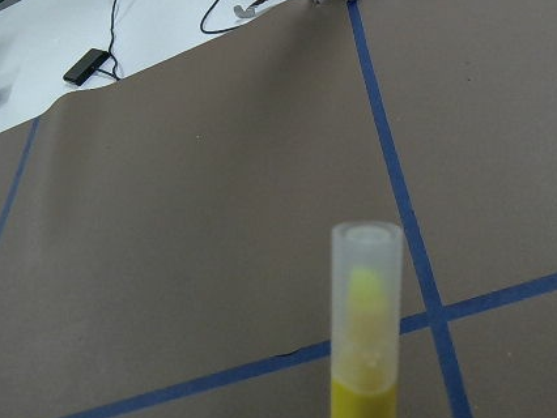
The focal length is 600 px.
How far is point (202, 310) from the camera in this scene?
17.41 inches

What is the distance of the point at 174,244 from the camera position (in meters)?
0.496

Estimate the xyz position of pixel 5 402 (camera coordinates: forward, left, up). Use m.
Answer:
(0.475, 0.205, -0.146)

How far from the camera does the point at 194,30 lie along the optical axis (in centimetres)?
92.3

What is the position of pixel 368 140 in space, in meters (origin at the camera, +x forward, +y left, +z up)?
(0.468, -0.070, 0.054)

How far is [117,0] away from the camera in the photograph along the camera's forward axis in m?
1.117

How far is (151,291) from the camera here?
18.74 inches

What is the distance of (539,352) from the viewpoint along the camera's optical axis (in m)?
0.319

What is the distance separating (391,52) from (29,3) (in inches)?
41.87

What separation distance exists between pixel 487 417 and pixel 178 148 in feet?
1.207

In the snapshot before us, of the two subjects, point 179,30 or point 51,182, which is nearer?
point 51,182

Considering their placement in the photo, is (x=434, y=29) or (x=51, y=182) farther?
(x=51, y=182)

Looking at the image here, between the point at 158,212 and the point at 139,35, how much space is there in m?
0.557

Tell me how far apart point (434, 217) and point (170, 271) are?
8.24 inches

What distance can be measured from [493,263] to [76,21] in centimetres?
100.8

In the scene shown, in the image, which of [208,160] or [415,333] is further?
[208,160]

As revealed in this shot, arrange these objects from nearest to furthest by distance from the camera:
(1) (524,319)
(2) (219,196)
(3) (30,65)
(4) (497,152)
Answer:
(1) (524,319), (4) (497,152), (2) (219,196), (3) (30,65)

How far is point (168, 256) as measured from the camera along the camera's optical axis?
0.492 metres

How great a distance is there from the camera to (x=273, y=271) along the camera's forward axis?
0.433 m

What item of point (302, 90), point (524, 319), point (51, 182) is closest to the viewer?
point (524, 319)

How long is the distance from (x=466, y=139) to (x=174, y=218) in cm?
24.7

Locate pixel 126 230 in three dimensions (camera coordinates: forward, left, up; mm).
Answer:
(534, 132, -18)

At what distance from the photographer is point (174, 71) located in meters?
0.662
